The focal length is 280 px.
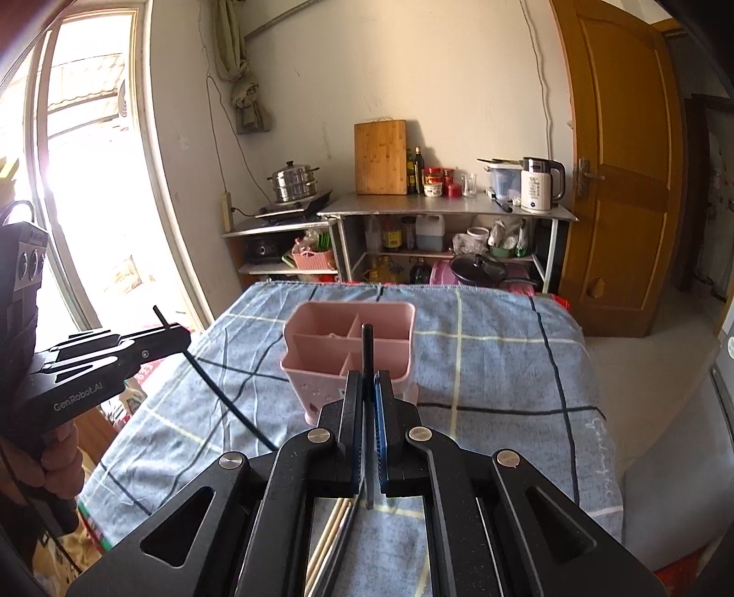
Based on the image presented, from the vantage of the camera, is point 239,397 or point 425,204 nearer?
point 239,397

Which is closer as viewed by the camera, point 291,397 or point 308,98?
point 291,397

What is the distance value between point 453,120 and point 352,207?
772mm

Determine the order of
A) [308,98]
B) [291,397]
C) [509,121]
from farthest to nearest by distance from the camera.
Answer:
1. [308,98]
2. [509,121]
3. [291,397]

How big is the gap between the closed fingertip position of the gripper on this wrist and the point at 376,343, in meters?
0.18

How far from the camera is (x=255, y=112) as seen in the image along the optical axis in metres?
1.41

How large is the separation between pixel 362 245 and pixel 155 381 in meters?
1.49

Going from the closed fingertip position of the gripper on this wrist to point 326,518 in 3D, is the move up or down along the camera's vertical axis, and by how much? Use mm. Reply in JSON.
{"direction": "down", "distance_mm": 194}

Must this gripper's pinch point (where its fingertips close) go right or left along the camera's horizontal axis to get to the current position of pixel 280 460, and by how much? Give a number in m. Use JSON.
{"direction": "left", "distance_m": 0.023}

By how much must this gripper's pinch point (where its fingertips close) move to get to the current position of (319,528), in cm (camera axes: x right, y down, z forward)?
(-5.0, 20.2, 10.7)

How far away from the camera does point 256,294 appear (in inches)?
27.72

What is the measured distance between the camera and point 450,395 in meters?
0.37

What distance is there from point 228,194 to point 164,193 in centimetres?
40.1

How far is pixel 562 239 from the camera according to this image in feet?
3.63

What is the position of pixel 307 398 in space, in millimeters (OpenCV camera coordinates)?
(-72, 111, 333)

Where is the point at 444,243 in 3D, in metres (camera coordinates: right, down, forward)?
(0.454, -0.372, 1.553)

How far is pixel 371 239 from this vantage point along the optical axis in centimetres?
162.0

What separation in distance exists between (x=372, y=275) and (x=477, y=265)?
0.60 metres

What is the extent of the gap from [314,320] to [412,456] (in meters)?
0.31

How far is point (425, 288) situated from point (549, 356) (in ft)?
1.02

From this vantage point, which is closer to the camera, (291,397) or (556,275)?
(291,397)

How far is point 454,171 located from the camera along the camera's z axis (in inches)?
55.21

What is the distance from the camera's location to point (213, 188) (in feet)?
4.42

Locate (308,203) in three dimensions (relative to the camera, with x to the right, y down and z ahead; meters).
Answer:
(-0.290, -0.531, 1.345)

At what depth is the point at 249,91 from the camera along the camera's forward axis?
1.28 meters

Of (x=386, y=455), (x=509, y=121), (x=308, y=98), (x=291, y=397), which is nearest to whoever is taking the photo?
(x=386, y=455)

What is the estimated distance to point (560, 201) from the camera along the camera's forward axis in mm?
1056
